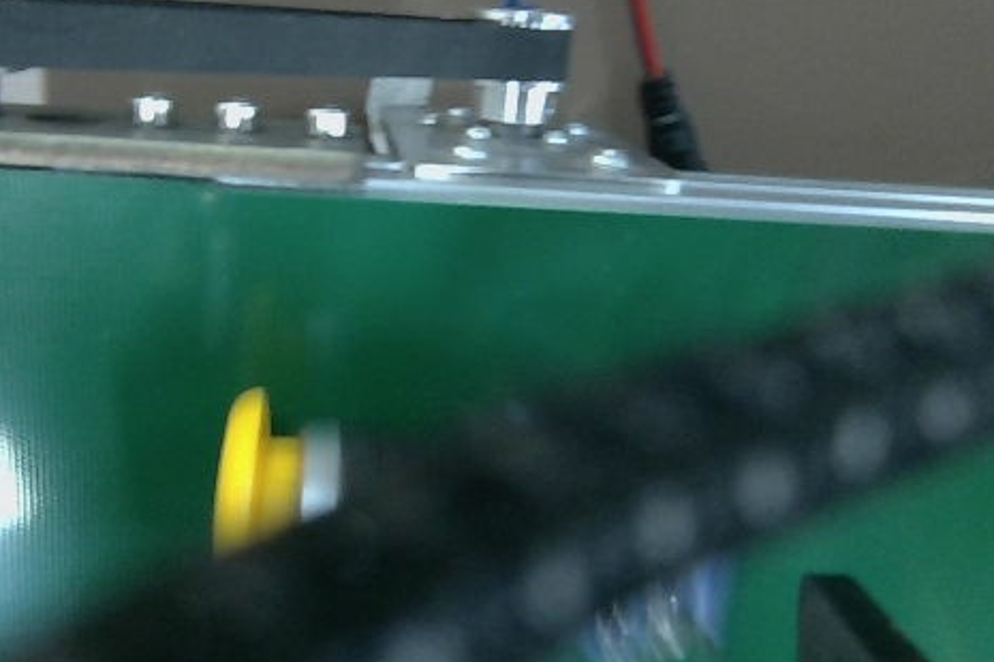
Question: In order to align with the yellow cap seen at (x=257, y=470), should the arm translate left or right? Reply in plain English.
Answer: Compared with the jaws, the yellow cap seen at (x=257, y=470) is off to the left.

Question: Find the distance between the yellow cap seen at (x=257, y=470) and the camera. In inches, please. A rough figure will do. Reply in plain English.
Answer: The distance between the lens and the yellow cap seen at (x=257, y=470) is 6 inches.

